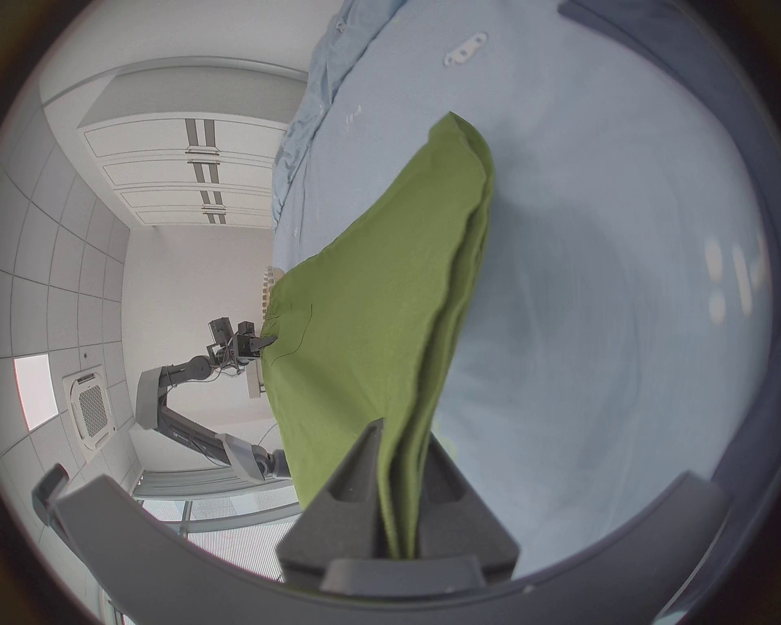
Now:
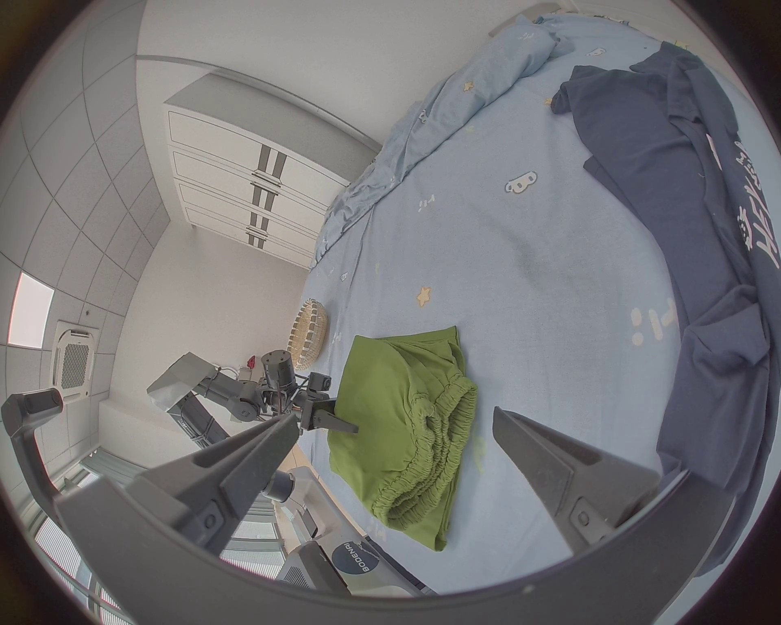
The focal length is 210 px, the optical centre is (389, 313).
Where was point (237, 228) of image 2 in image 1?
[192, 212]
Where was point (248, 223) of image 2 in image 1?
[201, 203]
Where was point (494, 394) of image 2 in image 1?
[457, 382]
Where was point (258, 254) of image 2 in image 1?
[224, 229]
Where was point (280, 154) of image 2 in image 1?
[206, 121]
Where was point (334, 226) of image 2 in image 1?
[280, 178]
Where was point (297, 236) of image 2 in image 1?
[254, 199]
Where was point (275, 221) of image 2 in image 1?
[227, 191]
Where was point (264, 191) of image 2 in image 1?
[204, 165]
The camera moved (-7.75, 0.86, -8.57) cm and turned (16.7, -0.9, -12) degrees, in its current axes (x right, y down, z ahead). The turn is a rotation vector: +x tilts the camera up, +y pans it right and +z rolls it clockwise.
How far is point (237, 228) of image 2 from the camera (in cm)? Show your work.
In image 1: (192, 212)
Lens distortion: too large to triangulate
Depth by eye ≈ 189.2 cm
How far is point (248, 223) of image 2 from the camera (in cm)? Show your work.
In image 1: (201, 203)
Lens distortion: too large to triangulate
Depth by eye ≈ 180.0 cm
